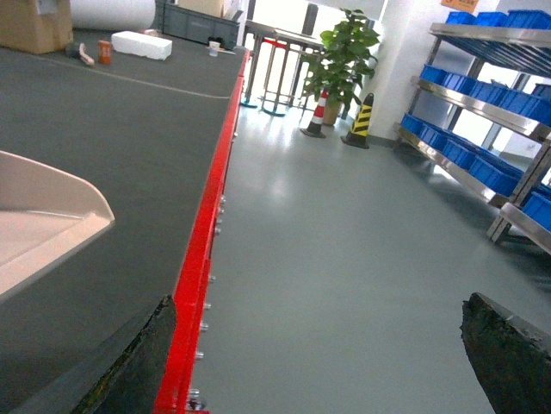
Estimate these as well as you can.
Operator: How much farther into the scene does the point at (157, 166) lie than the point at (123, 377)?
Robot: Roughly 26.8 inches
Operator: Which of the point at (213, 198) or the point at (224, 119) is the shorter distance from the camera?
Robot: The point at (213, 198)
Operator: What distance is the point at (9, 168) from the camera at?
Robot: Roughly 10.8 inches
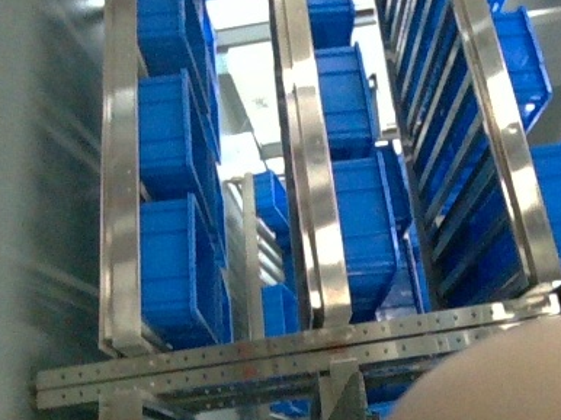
Operator: How much farther into the scene does the point at (124, 288) lie than the point at (487, 365)?
Robot: Roughly 60.9 inches
Operator: Which of the point at (330, 311) or the point at (141, 109) is the shorter distance from the camera?
Robot: The point at (330, 311)
Operator: What distance is the point at (164, 192) from the camera at?
Robot: Roughly 73.8 inches
